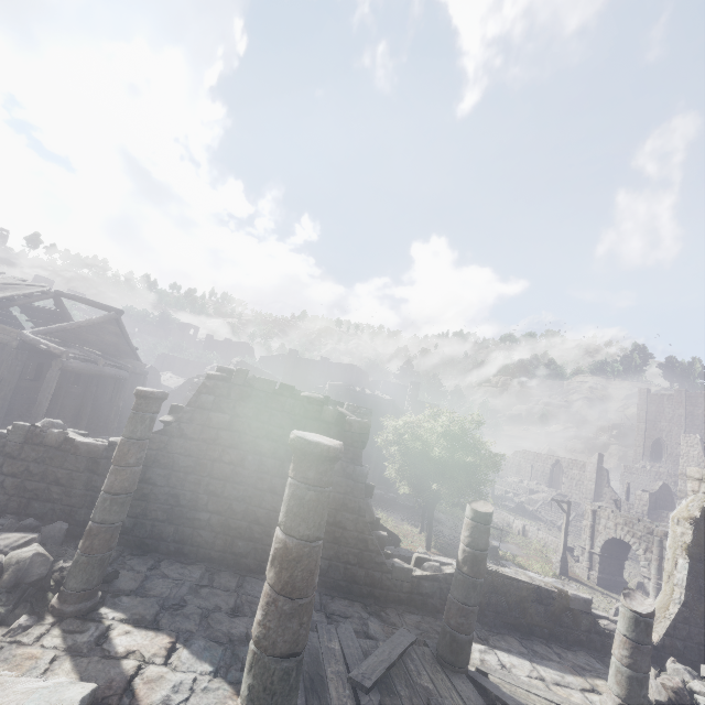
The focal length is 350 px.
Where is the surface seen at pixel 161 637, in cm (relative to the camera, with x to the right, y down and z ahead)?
(-323, 481, 595)

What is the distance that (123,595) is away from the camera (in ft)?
22.5

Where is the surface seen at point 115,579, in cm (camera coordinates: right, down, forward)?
(-491, 470, 729)

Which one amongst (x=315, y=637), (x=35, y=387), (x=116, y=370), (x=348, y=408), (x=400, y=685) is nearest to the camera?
(x=400, y=685)

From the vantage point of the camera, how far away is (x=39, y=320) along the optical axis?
2488cm

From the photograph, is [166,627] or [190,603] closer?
[166,627]

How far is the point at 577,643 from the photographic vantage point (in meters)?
9.42

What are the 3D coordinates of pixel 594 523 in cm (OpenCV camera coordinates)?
(1702, 1206, 2481)

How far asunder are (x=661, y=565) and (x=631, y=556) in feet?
51.5

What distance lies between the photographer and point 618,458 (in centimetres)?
7362

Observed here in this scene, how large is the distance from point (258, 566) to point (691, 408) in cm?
6935

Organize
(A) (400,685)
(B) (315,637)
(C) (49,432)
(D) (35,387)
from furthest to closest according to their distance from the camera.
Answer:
(D) (35,387), (C) (49,432), (B) (315,637), (A) (400,685)

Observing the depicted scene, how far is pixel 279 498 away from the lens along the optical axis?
30.4 feet

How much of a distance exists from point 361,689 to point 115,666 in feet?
12.1

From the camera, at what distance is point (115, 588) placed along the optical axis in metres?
7.00

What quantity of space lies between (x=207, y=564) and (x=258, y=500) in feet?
6.03

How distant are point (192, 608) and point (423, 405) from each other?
195 feet

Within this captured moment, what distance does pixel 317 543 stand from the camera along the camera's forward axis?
354cm

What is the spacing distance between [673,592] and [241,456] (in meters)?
13.0

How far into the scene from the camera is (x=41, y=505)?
8617 mm

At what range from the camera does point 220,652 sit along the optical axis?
5961 millimetres

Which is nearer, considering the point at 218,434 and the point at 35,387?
the point at 218,434

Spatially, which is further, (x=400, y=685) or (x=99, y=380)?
(x=99, y=380)
